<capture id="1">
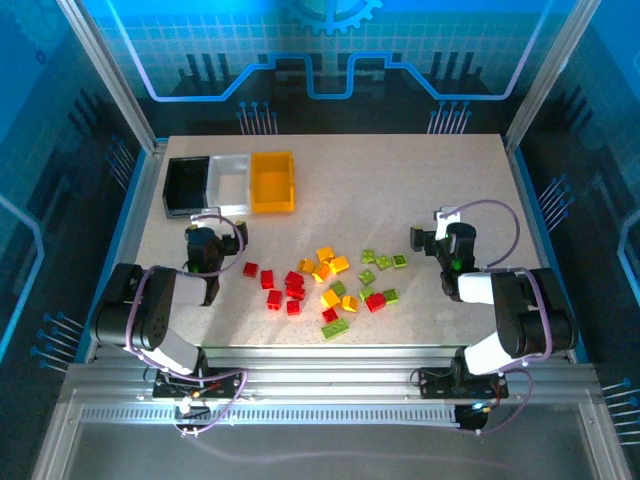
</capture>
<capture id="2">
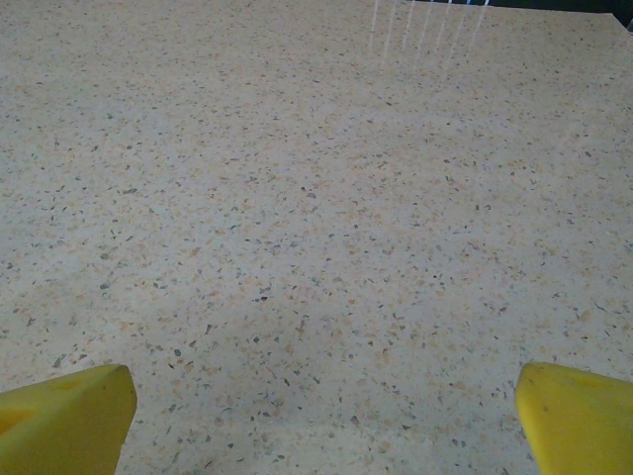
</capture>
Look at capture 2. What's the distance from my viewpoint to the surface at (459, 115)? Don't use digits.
twenty-seven centimetres
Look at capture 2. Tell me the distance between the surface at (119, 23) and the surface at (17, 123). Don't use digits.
fourteen centimetres
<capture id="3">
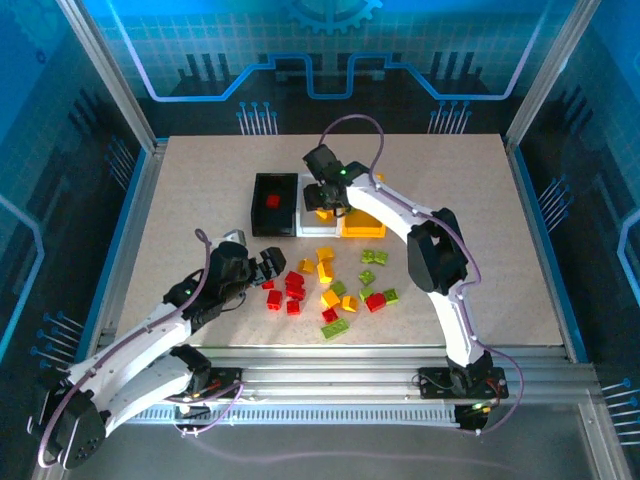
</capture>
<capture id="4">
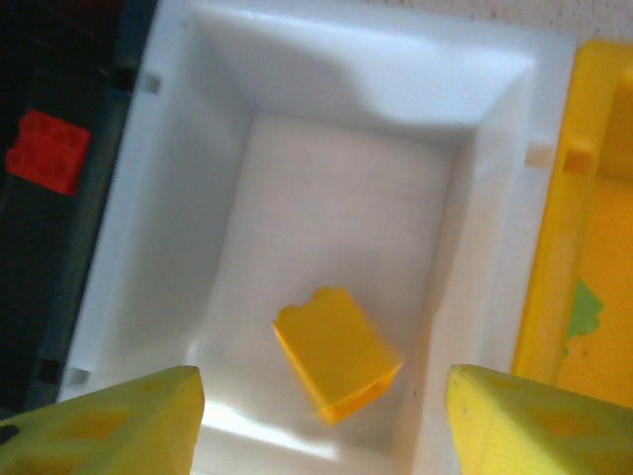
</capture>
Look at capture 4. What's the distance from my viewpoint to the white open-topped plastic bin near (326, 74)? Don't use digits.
fourteen centimetres
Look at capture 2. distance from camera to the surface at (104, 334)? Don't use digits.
sixteen centimetres
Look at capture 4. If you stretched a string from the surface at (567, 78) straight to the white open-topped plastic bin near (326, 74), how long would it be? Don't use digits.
seven centimetres
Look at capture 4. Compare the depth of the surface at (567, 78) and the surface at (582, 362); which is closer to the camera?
the surface at (567, 78)
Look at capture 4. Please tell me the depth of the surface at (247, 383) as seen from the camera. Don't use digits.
eighteen centimetres
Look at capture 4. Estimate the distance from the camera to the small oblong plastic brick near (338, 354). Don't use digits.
fourteen centimetres
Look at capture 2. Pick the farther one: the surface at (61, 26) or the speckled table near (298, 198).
the surface at (61, 26)
